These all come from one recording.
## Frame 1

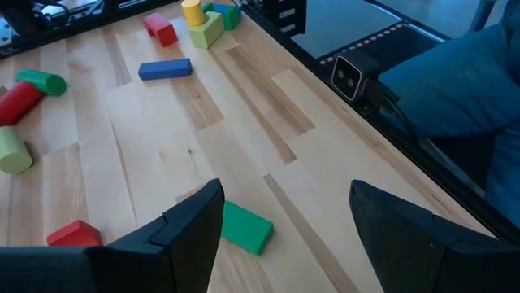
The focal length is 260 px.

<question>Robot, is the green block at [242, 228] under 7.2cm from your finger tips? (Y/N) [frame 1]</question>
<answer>N.</answer>
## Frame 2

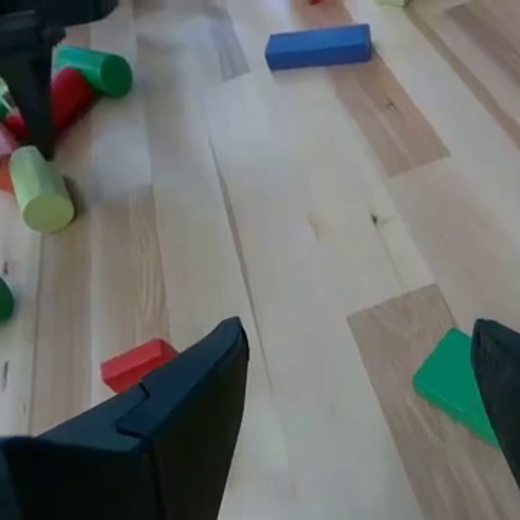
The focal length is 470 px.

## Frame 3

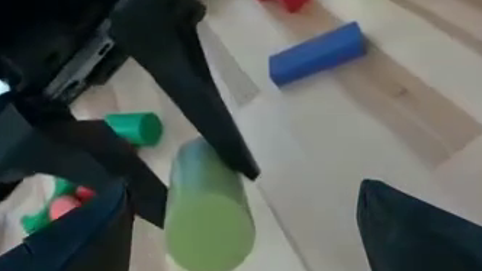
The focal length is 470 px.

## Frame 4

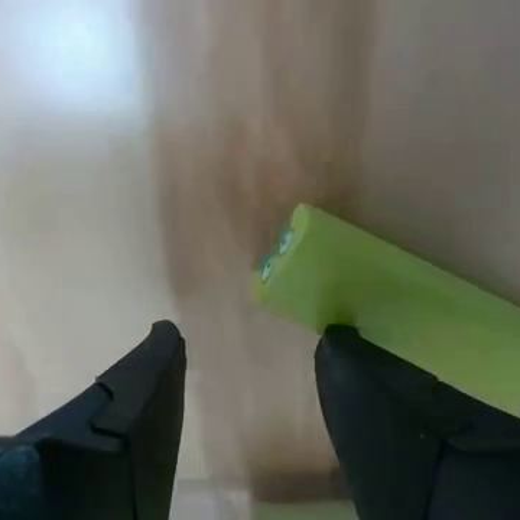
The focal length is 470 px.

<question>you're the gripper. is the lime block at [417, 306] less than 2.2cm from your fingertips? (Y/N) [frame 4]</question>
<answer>N.</answer>
